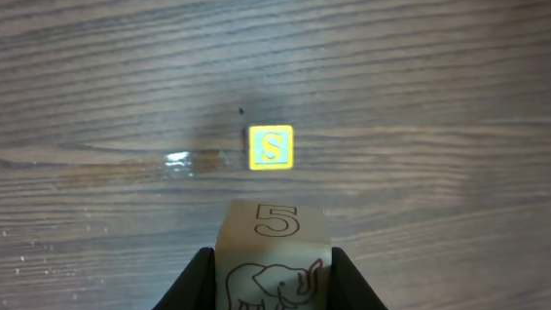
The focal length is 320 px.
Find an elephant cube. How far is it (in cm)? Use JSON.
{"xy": [274, 243], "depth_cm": 8.5}
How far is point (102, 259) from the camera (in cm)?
24.6
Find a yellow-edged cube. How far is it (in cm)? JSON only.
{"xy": [272, 138], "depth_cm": 21.8}
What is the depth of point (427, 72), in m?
0.256
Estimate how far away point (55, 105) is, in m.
0.224
